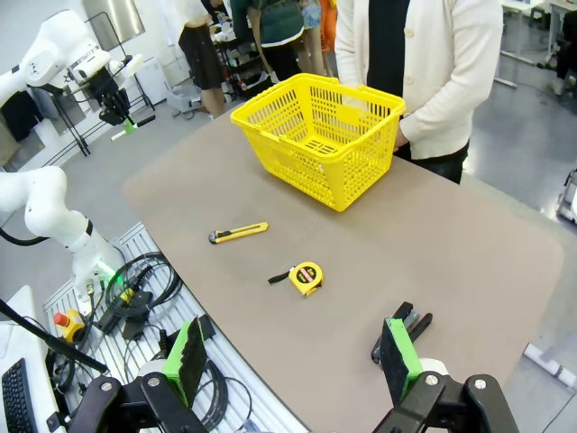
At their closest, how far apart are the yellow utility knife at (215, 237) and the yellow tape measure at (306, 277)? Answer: ~13.2 cm
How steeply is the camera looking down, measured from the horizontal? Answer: ~46 degrees
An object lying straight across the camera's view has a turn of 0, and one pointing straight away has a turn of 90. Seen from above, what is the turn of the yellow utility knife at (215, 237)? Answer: ~3 degrees
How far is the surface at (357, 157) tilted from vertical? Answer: ~11 degrees
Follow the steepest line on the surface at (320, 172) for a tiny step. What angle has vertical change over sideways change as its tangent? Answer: ~83 degrees
